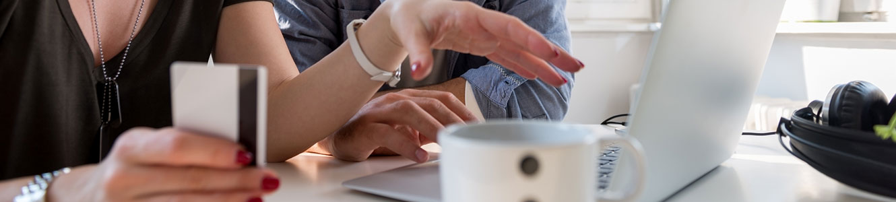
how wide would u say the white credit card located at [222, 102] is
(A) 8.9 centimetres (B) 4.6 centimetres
B
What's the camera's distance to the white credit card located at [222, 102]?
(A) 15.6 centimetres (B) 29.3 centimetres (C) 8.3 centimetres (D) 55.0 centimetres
D
